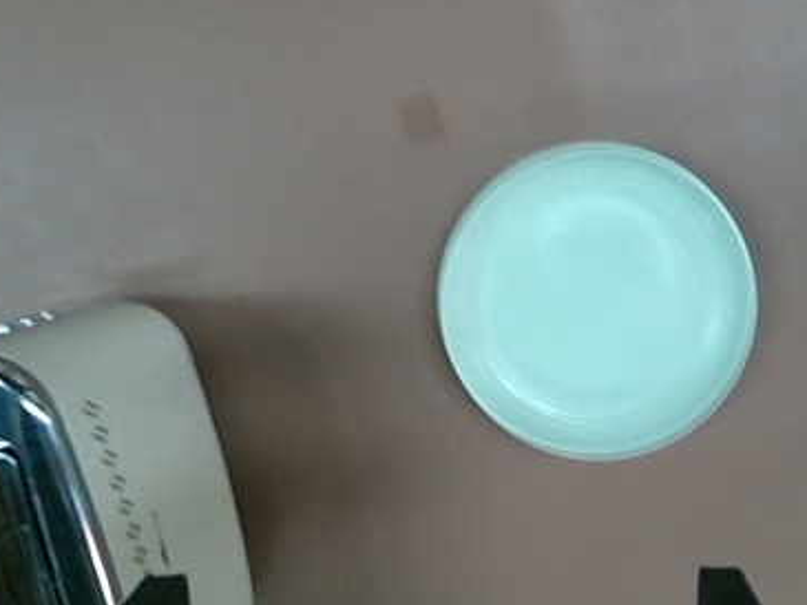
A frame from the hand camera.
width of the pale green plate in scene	20.2 cm
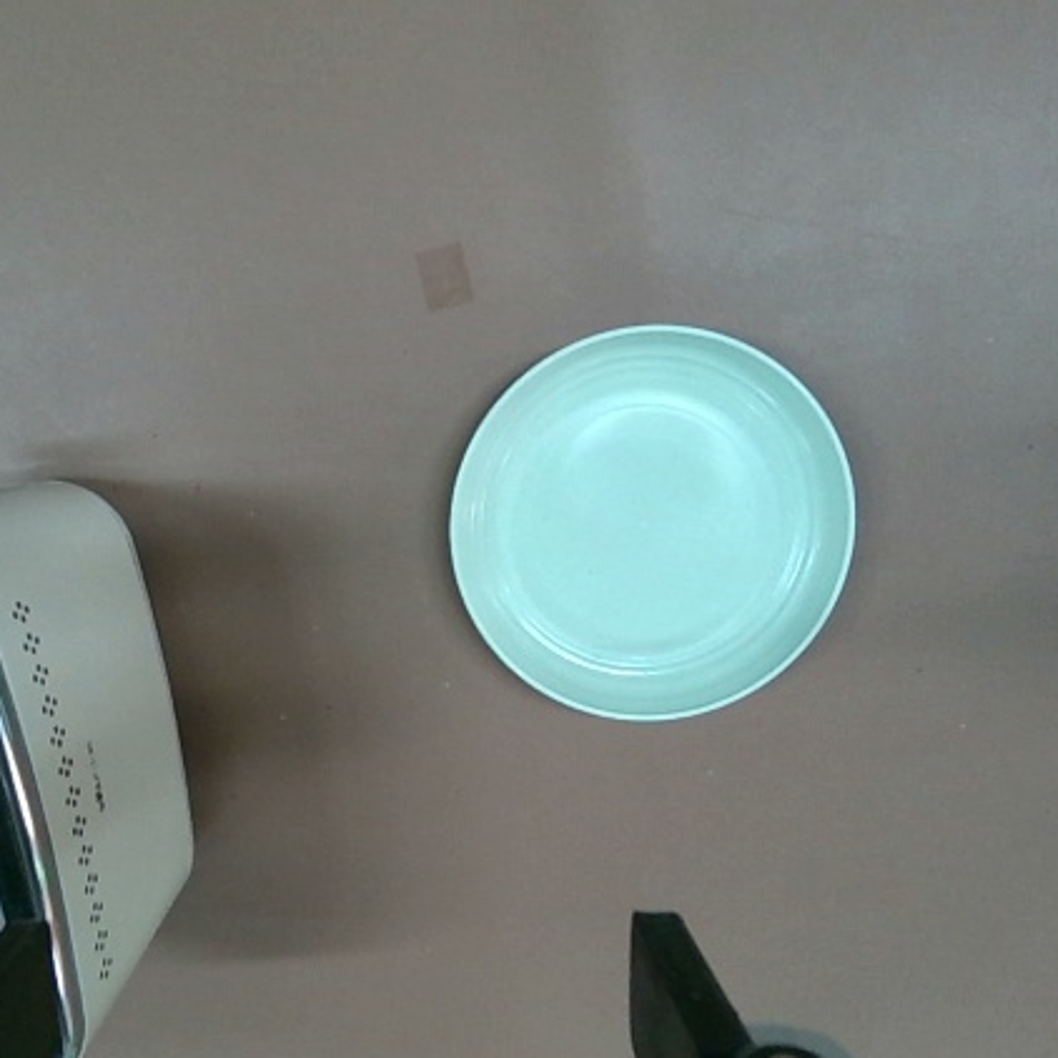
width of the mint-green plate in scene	20.0 cm
